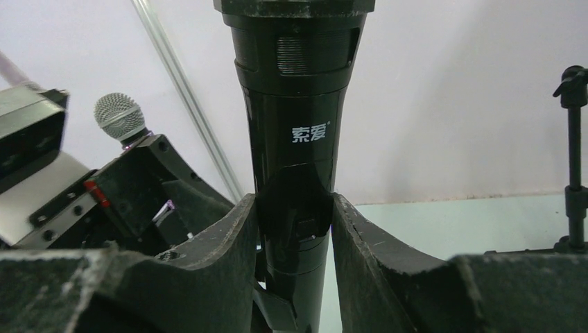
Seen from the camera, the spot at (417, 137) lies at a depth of 65.6 cm.
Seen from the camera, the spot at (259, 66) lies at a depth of 9.6 cm.
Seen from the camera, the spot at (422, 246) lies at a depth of 57.1 cm.
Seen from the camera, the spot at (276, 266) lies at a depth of 14.3 cm.
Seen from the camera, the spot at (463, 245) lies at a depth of 53.6 cm.
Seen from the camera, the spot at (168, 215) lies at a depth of 22.7 cm.
